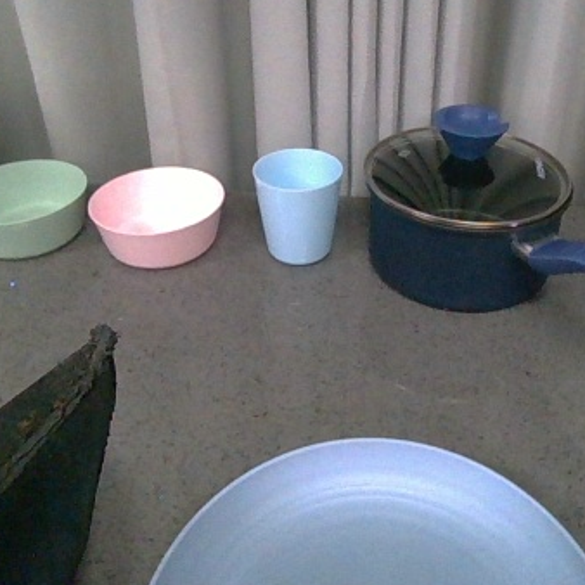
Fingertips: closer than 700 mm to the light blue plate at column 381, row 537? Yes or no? Yes.
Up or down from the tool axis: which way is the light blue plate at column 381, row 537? Down.
